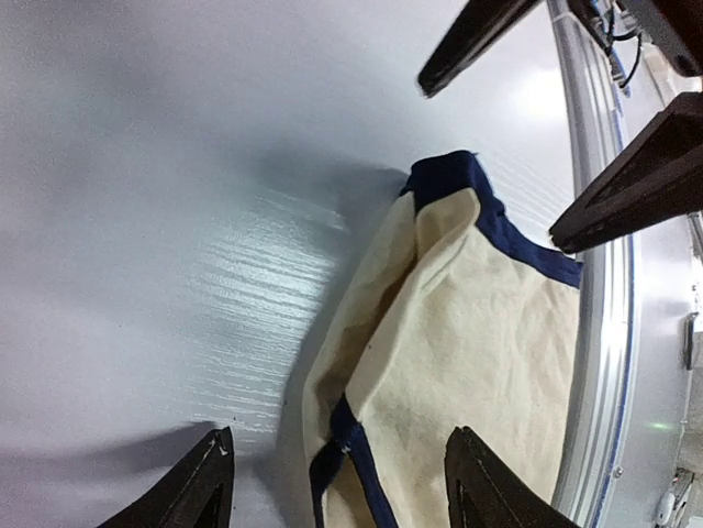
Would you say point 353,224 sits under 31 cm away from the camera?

Yep

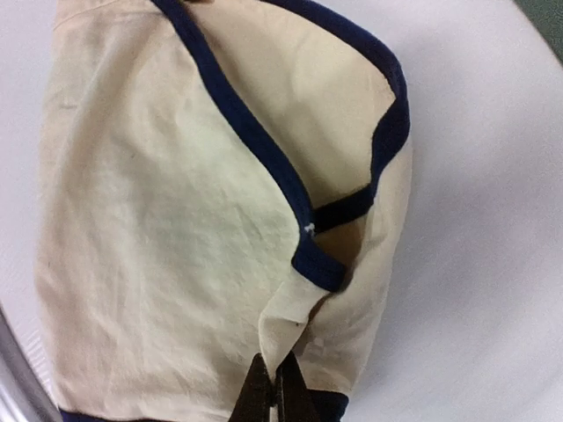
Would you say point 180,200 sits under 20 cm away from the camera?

Yep

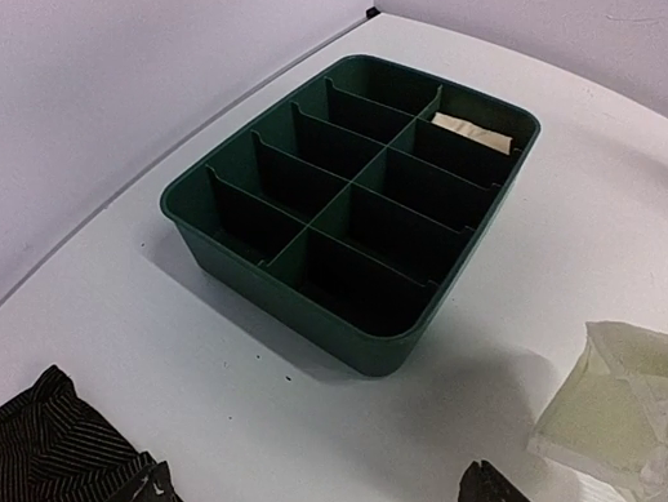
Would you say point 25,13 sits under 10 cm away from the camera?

Nope

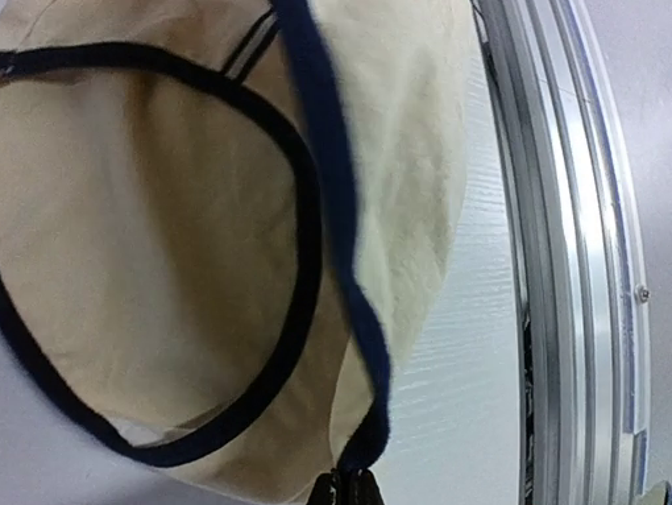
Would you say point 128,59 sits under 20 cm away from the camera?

Yep

